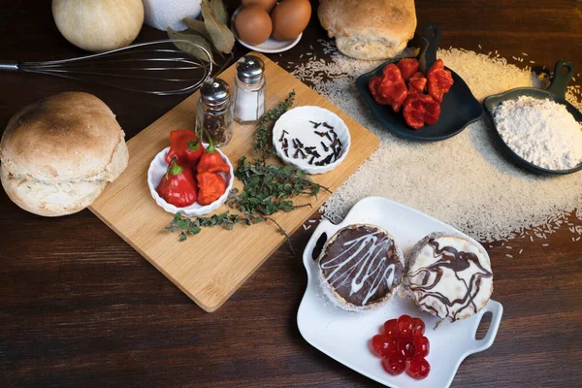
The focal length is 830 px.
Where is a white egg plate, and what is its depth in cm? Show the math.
Position in the image: (267, 44)
Edge pixels: (231, 30), (293, 47)
Size in pixels = √((293 - 231)² + (47 - 30)²) = 64 px
Actual size ≈ 8.7 cm
Distance = focal length × actual size / size in pixels = 830 × 8.7 / 64 = 112.8 cm
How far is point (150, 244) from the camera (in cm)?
93.4
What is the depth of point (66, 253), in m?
0.932
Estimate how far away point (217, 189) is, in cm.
93.7
